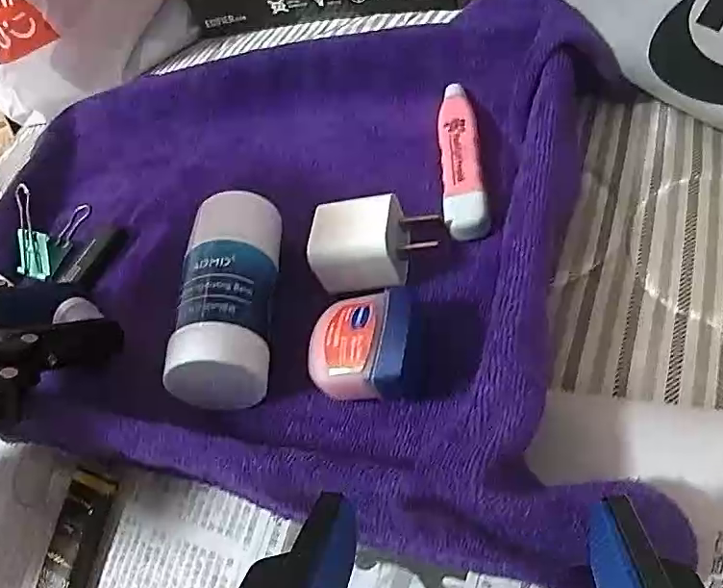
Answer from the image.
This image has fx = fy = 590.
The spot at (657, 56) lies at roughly 20 cm from the camera.
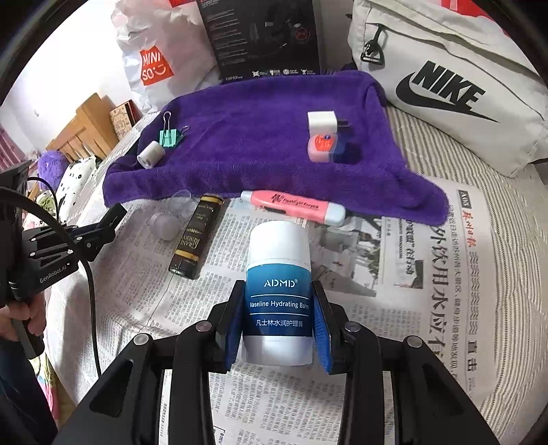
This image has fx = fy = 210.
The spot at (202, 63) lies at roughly 31 cm from the camera.
